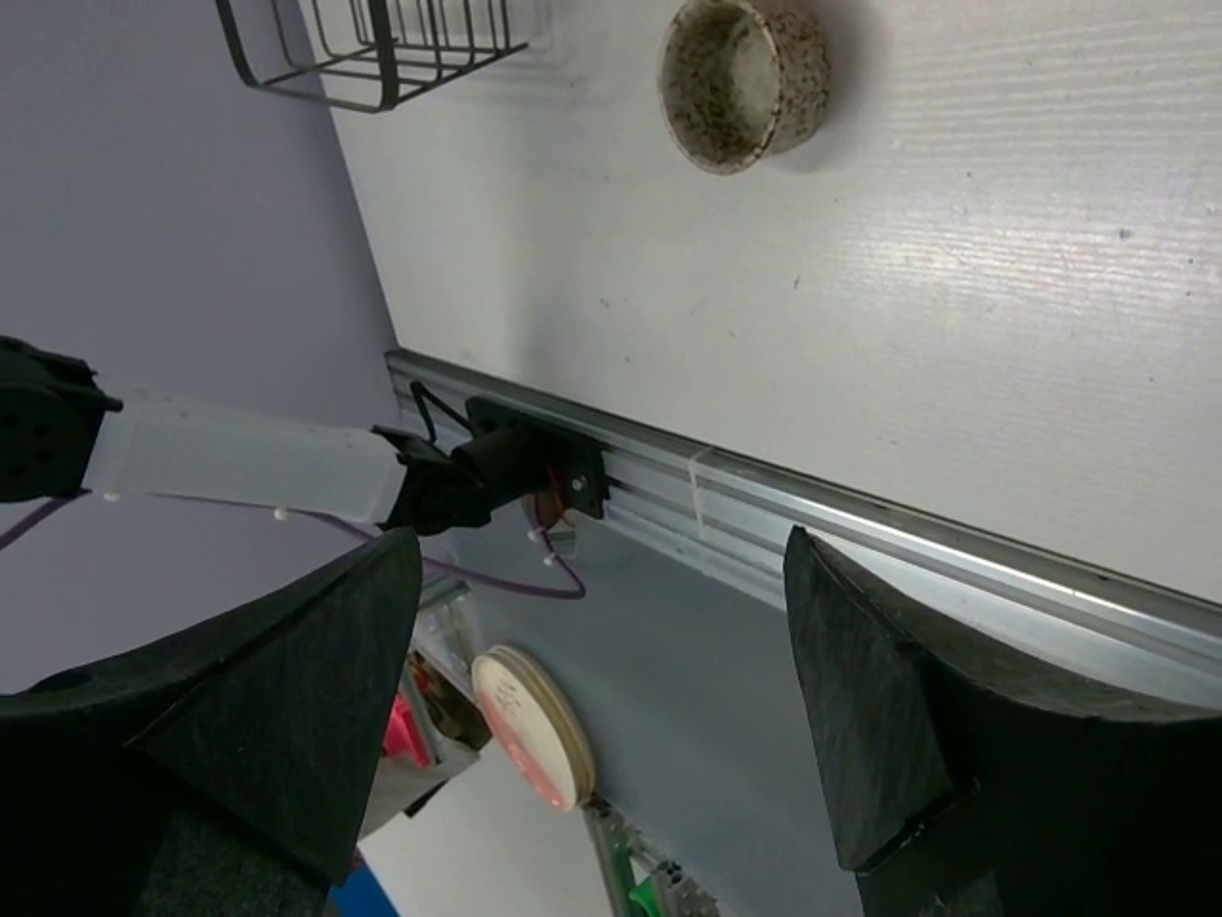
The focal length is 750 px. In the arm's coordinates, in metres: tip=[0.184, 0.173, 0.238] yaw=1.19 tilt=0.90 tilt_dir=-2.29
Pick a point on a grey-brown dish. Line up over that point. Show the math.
Grey-brown dish: pixel (745, 77)
Spot straight below the gripper: (1105, 269)
Gap right in the image ~ -0.172 m
Gap up in the image ~ 0.044 m
Image right, in the arm's axes = (cos(yaw), sin(yaw)) = (cos(1.19), sin(1.19)) = (0.372, 0.928)
Image up, in the arm's axes = (-sin(yaw), cos(yaw)) = (-0.928, 0.372)
Move = gap right * image right + gap up * image up = -0.172 * (0.372, 0.928) + 0.044 * (-0.928, 0.372) = (-0.105, -0.143) m
Goal = tip + move = (0.184, 0.173) + (-0.105, -0.143) = (0.079, 0.030) m
Length of the move = sqrt((-0.105)**2 + (-0.143)**2) = 0.177 m
Lined up before the move (within 0.02 m)? 0.177 >= 0.02, so no
